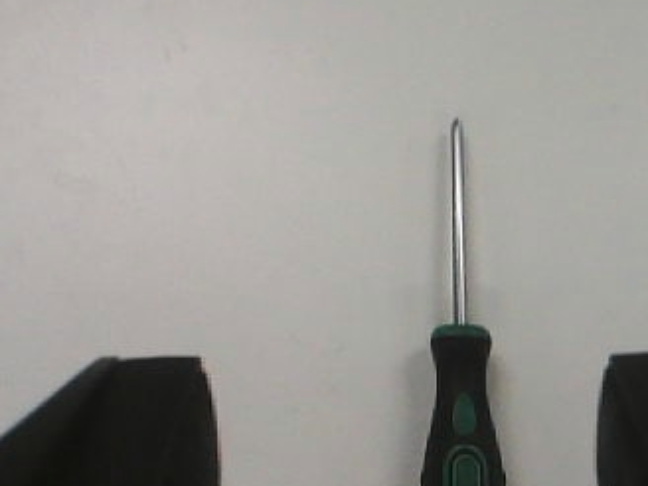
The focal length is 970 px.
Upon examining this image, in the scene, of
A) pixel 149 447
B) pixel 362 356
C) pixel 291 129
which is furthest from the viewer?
pixel 291 129

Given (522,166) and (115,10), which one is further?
(115,10)

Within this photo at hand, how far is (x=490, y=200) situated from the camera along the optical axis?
0.440 metres

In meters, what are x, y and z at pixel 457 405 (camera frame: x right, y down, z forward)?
(0.051, 0.063, 0.377)

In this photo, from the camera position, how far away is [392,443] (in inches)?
15.94

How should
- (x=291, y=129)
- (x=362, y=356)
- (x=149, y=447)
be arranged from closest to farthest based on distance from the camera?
(x=149, y=447), (x=362, y=356), (x=291, y=129)

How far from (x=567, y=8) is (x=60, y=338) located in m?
0.282

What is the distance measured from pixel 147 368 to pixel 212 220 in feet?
1.104

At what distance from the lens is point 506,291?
1.392 feet

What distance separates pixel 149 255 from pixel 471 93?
0.166 metres

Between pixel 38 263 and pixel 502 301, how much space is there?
0.668 feet

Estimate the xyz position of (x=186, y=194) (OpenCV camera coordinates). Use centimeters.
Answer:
(-6.2, -2.2, 44.9)

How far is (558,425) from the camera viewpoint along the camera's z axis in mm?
403

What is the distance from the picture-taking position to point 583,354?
413mm

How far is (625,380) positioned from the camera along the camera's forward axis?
0.102 meters

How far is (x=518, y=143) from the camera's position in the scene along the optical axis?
0.448 metres

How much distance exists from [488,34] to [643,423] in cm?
39.4

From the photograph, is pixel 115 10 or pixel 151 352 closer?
pixel 151 352

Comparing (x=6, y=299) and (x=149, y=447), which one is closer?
(x=149, y=447)

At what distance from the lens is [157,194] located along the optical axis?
450 mm

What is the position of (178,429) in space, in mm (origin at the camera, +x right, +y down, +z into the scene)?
(-15, 19, 102)

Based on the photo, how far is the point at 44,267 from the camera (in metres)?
0.441

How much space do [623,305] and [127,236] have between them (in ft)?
0.723
